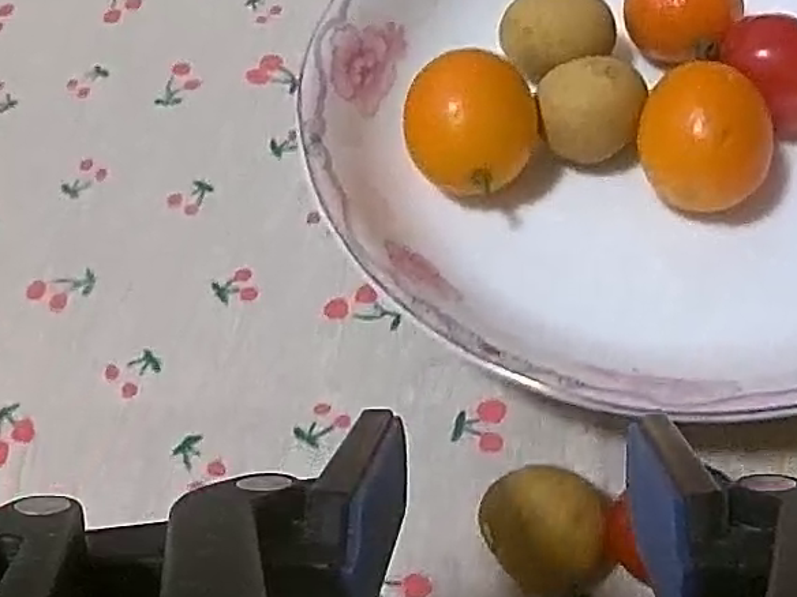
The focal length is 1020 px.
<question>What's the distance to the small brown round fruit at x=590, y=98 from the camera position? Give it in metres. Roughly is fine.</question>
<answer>That's 0.25 metres.</answer>
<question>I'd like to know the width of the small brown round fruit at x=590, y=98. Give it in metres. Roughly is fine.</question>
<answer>Around 0.03 metres, I'd say.</answer>
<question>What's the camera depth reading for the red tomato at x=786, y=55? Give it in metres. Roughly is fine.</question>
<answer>0.26 metres or so.</answer>
